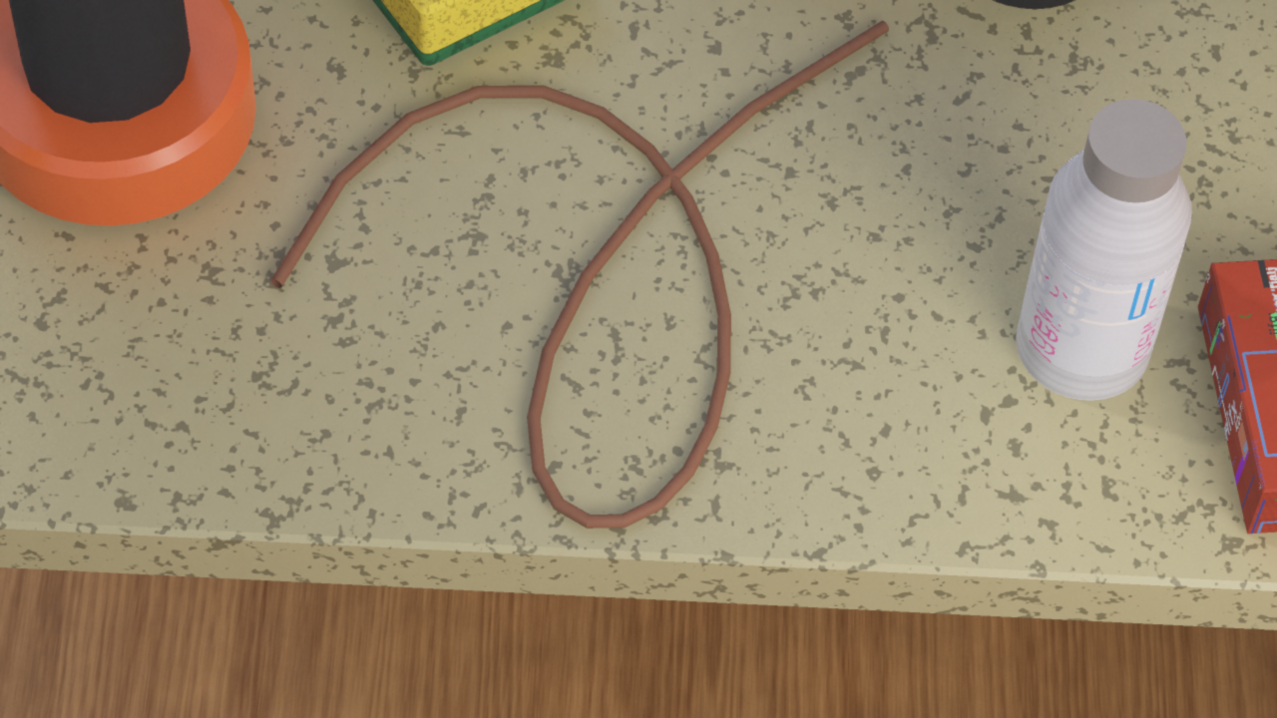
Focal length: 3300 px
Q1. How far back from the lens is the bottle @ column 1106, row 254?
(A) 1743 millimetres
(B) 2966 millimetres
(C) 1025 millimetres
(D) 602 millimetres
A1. (C)

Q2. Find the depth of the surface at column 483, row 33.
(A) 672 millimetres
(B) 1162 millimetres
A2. (B)

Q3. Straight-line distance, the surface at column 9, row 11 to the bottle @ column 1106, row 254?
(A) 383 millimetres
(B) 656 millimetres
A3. (A)

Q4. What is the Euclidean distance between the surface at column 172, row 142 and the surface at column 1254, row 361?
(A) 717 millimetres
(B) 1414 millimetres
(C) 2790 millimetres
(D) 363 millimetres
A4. (D)

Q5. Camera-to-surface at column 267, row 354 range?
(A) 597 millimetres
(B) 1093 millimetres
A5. (B)

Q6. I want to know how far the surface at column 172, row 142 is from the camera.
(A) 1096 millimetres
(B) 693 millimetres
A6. (A)

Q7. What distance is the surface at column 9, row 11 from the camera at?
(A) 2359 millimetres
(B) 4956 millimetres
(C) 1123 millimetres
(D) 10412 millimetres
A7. (C)

